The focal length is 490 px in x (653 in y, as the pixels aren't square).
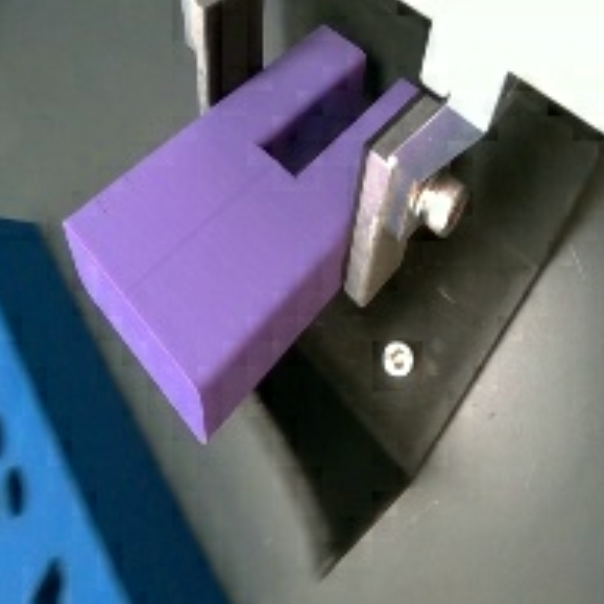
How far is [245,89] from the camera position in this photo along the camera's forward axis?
15.8cm

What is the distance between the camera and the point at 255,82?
0.16 metres

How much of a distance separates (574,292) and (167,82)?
19.9 cm

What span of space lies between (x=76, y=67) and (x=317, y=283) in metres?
0.23

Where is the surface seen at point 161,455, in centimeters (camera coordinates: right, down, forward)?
(-7.3, 6.0, 25.0)

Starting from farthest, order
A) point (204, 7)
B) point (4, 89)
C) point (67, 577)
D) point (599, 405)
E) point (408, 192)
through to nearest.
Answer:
1. point (4, 89)
2. point (67, 577)
3. point (599, 405)
4. point (204, 7)
5. point (408, 192)

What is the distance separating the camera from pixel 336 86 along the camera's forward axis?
16.5 cm

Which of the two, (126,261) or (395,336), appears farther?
(395,336)

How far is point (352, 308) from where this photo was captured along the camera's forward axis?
19.4 cm

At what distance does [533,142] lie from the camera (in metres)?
0.14

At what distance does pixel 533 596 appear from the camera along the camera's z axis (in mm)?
171

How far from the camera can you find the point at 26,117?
31.0 cm

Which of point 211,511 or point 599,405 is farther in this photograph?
point 211,511

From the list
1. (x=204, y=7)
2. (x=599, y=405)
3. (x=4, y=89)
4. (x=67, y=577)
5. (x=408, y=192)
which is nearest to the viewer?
(x=408, y=192)

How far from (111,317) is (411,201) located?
0.272ft

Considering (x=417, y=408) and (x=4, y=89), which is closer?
(x=417, y=408)

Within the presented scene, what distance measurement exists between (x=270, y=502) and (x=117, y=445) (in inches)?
3.23

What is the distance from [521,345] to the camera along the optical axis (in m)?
0.17

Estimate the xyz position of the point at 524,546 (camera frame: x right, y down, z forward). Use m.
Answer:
(0.075, 0.062, 0.172)

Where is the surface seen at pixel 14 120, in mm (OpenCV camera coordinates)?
(-197, -93, 317)

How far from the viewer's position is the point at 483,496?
0.584 feet

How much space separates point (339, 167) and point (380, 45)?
4.5 cm

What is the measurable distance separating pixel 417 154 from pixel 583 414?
0.326 ft
